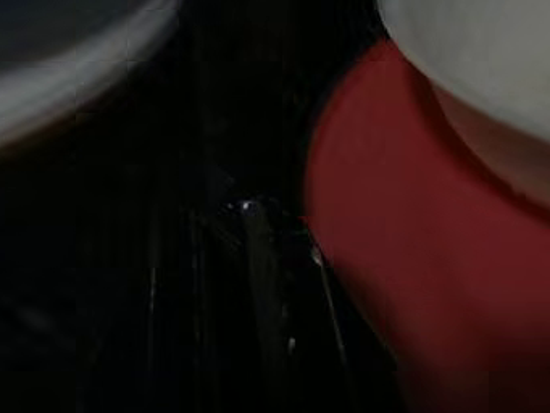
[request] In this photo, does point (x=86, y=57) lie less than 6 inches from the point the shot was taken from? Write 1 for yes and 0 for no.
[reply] 0
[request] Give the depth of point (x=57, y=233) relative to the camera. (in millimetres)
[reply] The depth is 220 millimetres.
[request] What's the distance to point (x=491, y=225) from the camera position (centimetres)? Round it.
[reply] 19 centimetres.
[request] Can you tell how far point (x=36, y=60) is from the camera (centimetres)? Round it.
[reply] Roughly 26 centimetres.
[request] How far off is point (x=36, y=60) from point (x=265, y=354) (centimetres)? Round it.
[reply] ~23 centimetres
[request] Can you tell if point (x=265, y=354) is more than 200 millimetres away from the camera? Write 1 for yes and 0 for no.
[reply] 0
